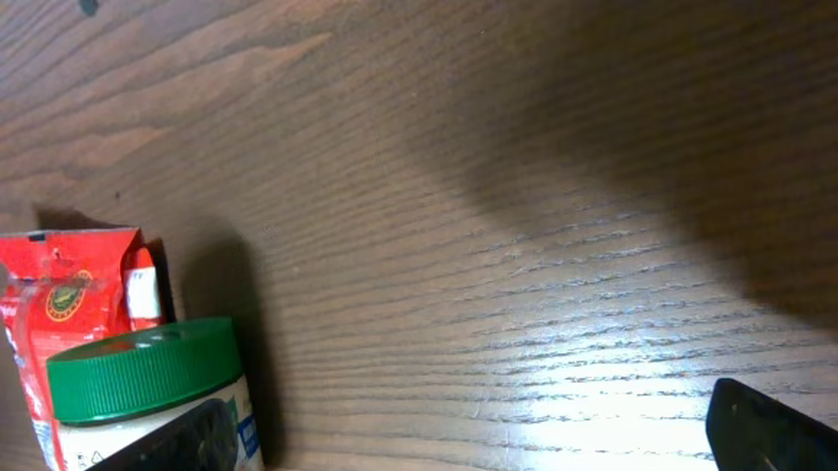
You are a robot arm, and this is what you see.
Gripper yanks the red packet at pixel (78, 297) sideways, camera view: which way does it go, left or right?
right
Should the gripper head right in the camera's view if it wants to get sideways closer to the jar at pixel (133, 378)?
no
In a Cartesian frame with y pointing up over the image, would subtracting the y of the red packet at pixel (78, 297) from the y of the jar at pixel (133, 378) give a negative or positive number?
negative
A curtain is raised over the photo from its bottom edge. Which of the red packet at pixel (78, 297) or the jar at pixel (133, 378) gets covered first?
the jar
